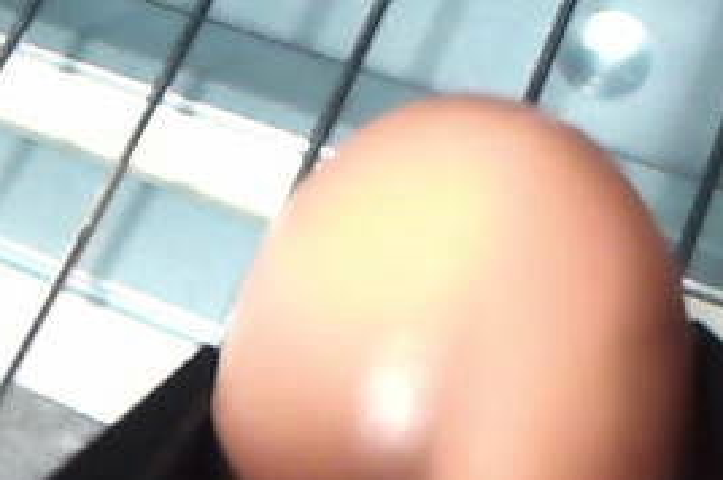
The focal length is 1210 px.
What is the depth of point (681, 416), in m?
0.095
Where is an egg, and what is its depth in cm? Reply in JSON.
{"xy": [454, 403], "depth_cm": 8.4}
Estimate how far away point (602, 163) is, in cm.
10.2
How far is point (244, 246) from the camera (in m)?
0.195
